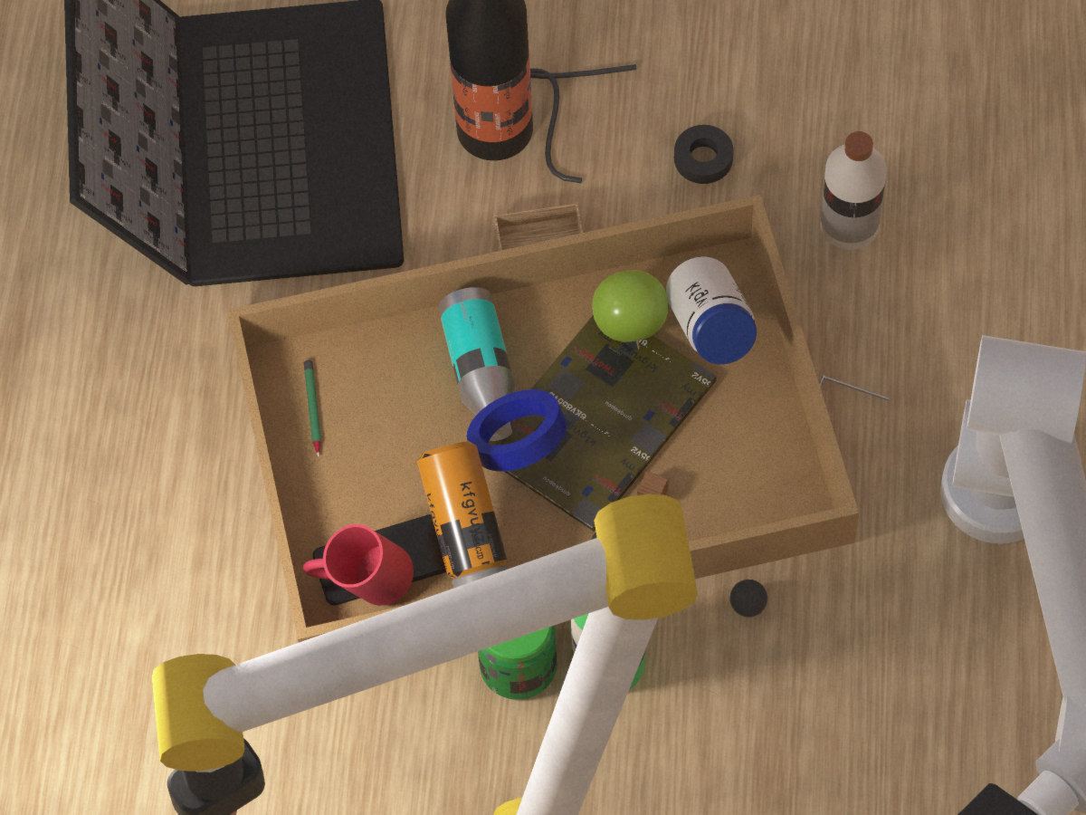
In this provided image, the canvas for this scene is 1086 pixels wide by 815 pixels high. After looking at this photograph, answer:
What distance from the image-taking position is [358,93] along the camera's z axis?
142.96 inches

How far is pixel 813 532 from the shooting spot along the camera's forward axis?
3318mm

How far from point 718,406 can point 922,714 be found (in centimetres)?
41.4

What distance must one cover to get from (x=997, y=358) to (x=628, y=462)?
0.533 meters

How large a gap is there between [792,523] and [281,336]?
61.6 centimetres

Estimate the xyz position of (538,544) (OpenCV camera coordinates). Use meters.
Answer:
(-0.004, 0.147, 3.374)

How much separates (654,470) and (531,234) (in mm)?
326

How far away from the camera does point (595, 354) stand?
346.5cm

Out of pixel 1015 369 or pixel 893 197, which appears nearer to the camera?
pixel 1015 369

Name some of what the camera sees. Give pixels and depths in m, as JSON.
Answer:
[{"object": "hex key", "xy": [852, 387], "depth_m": 3.451}, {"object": "jar", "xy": [462, 512], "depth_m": 3.270}]

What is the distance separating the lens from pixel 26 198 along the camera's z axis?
11.787ft

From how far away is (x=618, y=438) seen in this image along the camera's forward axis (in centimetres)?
341.7

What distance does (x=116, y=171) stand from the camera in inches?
135.53

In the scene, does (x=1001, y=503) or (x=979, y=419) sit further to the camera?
(x=1001, y=503)

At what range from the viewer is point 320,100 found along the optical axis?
3.628m

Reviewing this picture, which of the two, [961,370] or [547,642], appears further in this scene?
[961,370]

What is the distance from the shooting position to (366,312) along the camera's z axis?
348.8 centimetres

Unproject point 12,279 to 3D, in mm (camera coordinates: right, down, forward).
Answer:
(-597, -144, 3545)
